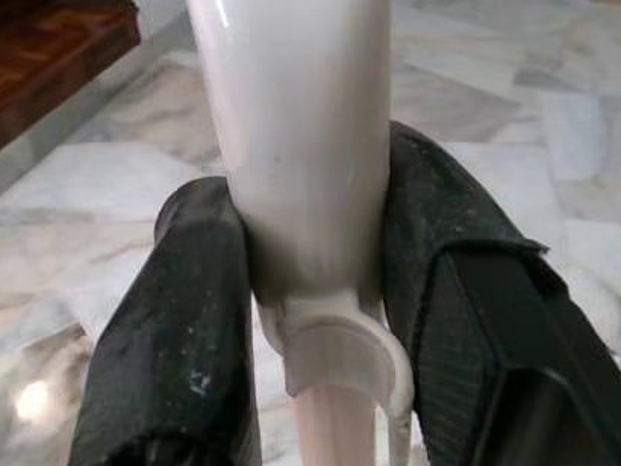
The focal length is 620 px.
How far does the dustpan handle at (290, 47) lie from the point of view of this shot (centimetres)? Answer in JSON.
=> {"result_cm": 6.4}
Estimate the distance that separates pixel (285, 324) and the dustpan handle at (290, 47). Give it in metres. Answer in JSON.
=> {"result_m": 0.038}
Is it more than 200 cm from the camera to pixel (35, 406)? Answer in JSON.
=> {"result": false}
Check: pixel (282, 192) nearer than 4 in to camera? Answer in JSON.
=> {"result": true}
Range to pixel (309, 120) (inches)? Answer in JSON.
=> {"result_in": 2.7}
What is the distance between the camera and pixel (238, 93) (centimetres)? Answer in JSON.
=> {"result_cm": 7.0}
